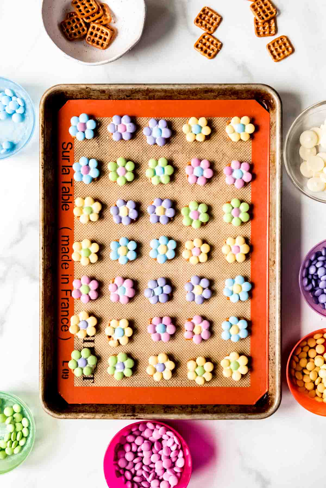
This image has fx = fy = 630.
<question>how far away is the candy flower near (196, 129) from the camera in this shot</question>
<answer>Approx. 87.3 cm</answer>
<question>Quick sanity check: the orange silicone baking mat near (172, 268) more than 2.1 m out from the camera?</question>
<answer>Nope</answer>
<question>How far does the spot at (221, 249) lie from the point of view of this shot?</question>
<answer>Approx. 89.1 cm</answer>
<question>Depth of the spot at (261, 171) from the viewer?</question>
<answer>Approx. 88.4 cm</answer>
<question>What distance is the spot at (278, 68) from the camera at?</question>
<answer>Approx. 90.6 cm</answer>
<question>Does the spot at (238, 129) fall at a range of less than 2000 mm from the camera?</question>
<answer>Yep</answer>
